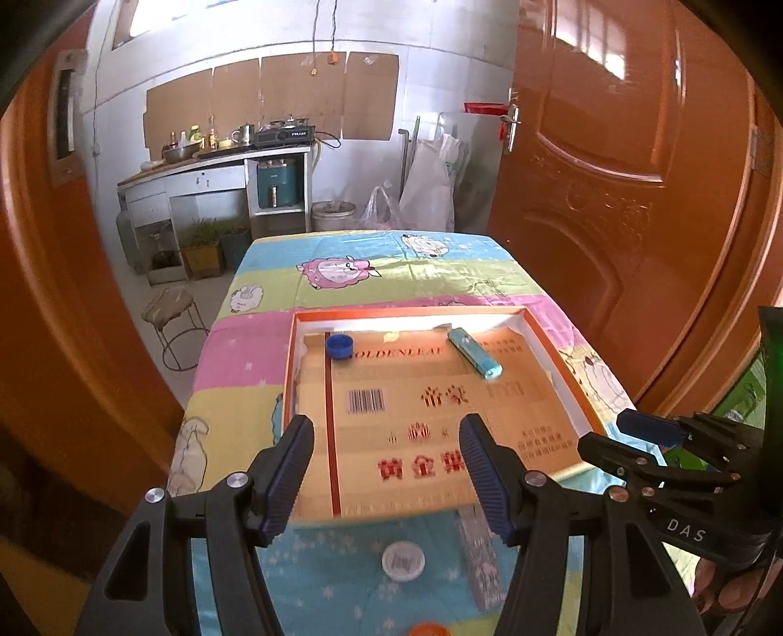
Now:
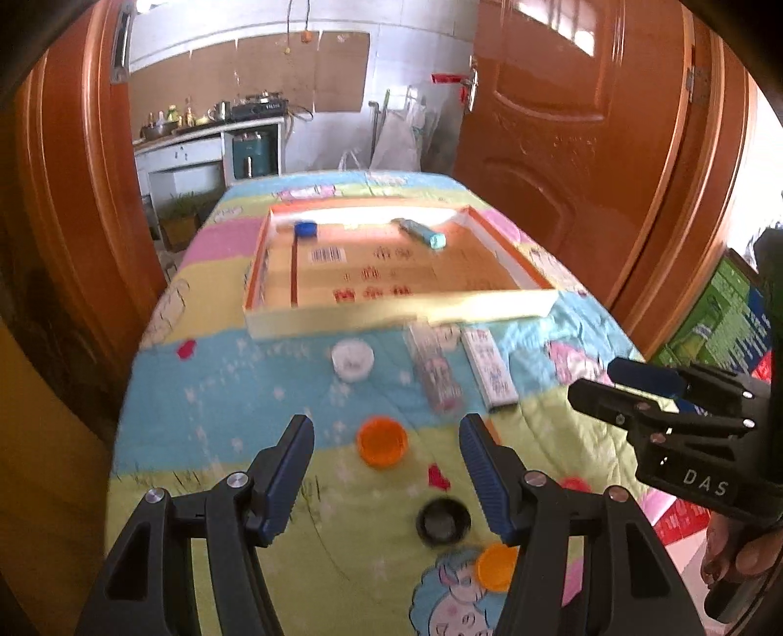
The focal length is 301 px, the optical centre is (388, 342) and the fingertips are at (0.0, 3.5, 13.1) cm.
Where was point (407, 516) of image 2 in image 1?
out of view
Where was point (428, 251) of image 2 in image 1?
[482, 383]
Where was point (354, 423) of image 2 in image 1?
[402, 622]
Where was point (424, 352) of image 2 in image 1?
[475, 554]
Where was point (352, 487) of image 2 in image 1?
out of view
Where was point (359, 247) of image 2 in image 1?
[403, 380]
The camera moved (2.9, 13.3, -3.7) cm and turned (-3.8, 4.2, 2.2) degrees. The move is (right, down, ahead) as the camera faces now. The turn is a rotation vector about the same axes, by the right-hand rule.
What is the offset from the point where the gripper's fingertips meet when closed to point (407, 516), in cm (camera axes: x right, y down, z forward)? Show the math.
Same point in image 1: out of view, so can't triangulate
Depth ≈ 15.4 cm
Right of the camera ≈ 1.1 cm
Down from the camera ≈ 10.1 cm
Offset = (right, down, depth) - fingertips = (1.1, 10.1, 15.4) - (0.0, 3.5, 13.1) = (1.1, 6.6, 2.3) cm
Between the fingers? no
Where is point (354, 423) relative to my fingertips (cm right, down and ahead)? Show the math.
Same point in image 1: (402, 622)
Lens distortion: too large to triangulate
Depth ≈ 19.5 cm
Right of the camera ≈ -2.3 cm
Down from the camera ≈ 5.4 cm
Offset = (right, down, depth) - fingertips = (-2.3, 5.4, 19.5) - (0.0, 3.5, 13.1) = (-2.3, 1.9, 6.4) cm
Between the fingers? no
